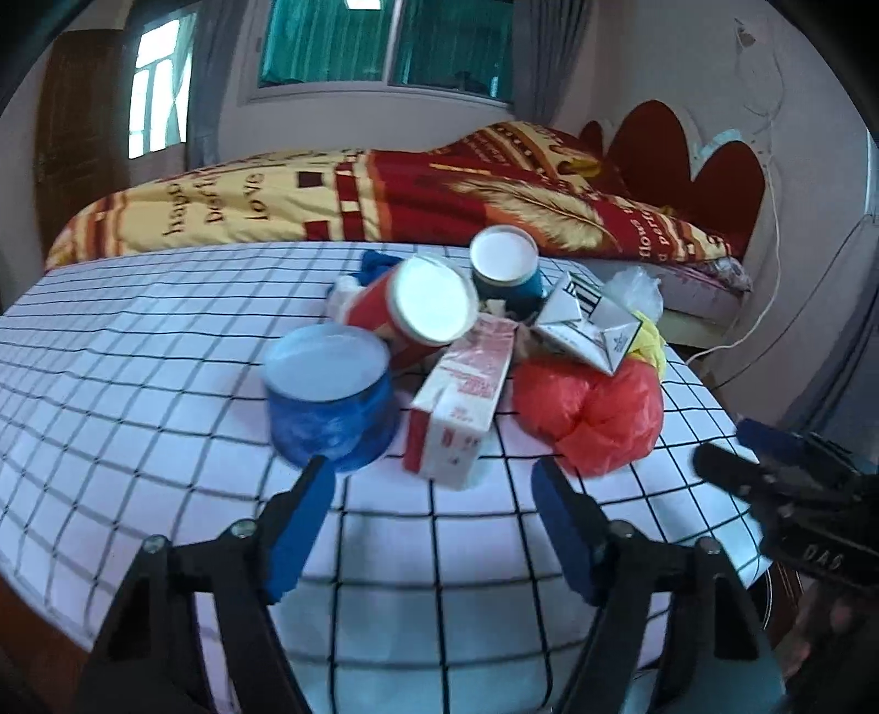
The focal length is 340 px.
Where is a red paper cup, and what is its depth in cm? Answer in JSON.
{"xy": [419, 306], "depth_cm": 17.1}
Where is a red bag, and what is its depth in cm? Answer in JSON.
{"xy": [602, 422], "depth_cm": 17.0}
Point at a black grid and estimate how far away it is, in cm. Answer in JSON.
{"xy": [432, 598], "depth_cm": 12.5}
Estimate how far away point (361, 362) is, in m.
0.17
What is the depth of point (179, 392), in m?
0.20
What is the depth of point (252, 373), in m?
0.23
